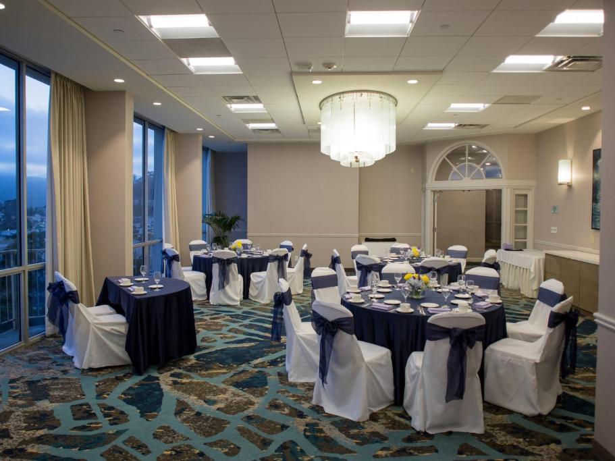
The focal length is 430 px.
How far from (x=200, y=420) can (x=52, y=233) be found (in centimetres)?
377

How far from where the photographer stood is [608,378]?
2.78 metres

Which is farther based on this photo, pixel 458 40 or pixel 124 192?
pixel 124 192

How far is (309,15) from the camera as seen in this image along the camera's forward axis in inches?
160

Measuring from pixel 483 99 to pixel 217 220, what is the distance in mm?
7009

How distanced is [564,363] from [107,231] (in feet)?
20.3

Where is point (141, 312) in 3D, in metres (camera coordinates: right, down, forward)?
(-1.69, 0.84, 4.41)

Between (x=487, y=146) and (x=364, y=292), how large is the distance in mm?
7329

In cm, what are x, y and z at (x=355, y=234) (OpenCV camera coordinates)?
(129, 11, 1161)

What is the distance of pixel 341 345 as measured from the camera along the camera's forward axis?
3.41m

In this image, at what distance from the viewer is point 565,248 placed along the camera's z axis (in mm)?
8766

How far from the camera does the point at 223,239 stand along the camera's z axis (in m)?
11.2

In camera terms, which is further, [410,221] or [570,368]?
[410,221]

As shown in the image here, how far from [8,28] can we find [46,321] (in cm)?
349

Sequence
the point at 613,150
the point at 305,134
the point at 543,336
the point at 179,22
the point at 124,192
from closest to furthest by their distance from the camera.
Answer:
1. the point at 613,150
2. the point at 543,336
3. the point at 179,22
4. the point at 124,192
5. the point at 305,134

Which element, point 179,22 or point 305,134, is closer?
point 179,22

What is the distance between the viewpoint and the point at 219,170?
14.0 meters

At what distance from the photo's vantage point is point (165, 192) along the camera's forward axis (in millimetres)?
9668

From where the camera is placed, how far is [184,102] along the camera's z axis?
24.3 ft

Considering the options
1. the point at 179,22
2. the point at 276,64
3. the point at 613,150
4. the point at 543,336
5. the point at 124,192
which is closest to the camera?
the point at 613,150

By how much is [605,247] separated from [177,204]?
9067 millimetres

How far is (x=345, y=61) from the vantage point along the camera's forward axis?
530 centimetres

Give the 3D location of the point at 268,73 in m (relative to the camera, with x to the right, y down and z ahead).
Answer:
(-0.53, -2.11, 5.83)
